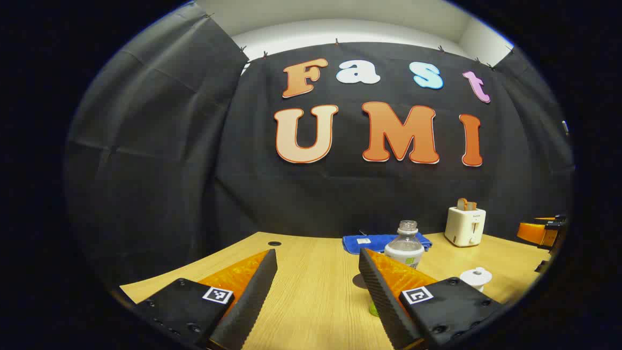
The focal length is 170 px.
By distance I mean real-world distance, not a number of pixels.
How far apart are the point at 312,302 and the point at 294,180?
65.2 cm

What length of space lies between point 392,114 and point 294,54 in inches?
35.85

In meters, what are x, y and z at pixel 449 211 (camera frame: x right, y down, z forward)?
(0.677, 0.197, 0.616)

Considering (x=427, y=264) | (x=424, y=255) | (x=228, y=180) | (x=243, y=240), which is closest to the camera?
(x=427, y=264)

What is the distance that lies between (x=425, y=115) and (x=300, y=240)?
3.110 feet

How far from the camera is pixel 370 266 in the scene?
0.106m

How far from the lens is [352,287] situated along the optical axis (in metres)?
0.325

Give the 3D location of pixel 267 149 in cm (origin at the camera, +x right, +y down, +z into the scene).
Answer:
(-23.6, -15.8, 90.6)

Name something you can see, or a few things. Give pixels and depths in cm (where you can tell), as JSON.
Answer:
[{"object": "teacup", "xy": [476, 277]}, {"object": "small dark round coaster", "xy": [359, 280]}, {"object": "wooden table", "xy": [317, 304], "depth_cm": 25.6}, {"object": "clear water bottle", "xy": [404, 244]}]

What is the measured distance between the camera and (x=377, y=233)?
29.93 inches

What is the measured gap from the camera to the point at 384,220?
29.78 inches

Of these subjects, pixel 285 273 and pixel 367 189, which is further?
pixel 367 189

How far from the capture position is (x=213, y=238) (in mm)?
864

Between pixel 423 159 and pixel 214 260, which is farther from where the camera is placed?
pixel 423 159

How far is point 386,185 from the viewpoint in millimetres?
757

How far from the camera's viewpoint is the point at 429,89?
70.7 cm

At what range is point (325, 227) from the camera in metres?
0.807

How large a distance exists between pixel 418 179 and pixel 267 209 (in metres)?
0.793
